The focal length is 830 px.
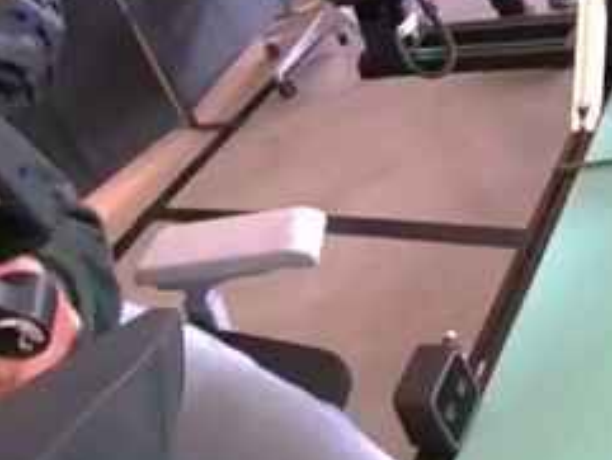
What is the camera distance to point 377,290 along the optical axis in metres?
1.97

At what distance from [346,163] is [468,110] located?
406mm

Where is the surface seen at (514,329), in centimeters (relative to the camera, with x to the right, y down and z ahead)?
(13.6, 6.4, 53.1)

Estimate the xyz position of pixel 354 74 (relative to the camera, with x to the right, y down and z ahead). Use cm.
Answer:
(17.8, -56.0, 297.1)

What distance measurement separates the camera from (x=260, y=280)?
2174 millimetres

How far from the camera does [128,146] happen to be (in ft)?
9.82

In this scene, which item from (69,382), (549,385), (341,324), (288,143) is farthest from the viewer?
(288,143)

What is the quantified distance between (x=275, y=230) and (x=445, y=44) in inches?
13.65

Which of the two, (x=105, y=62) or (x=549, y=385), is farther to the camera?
(x=105, y=62)

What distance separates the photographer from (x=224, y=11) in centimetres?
326.7

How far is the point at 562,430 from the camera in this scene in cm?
45.7

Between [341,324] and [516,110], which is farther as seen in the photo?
[516,110]

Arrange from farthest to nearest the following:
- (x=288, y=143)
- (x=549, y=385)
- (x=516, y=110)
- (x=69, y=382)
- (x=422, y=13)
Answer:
(x=288, y=143)
(x=516, y=110)
(x=422, y=13)
(x=549, y=385)
(x=69, y=382)

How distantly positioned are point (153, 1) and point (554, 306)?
8.897ft

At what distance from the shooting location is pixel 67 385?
0.275 ft

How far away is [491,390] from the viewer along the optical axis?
19.62 inches

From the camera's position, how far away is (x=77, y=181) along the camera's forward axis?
2.84 metres

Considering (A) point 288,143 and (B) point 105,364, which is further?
(A) point 288,143

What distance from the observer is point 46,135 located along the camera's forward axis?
2735 mm

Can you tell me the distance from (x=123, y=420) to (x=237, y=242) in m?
0.58

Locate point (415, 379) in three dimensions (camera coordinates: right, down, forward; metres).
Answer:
(0.062, 0.084, 0.464)

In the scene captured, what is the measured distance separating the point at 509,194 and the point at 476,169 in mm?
166

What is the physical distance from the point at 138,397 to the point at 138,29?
9.914 feet
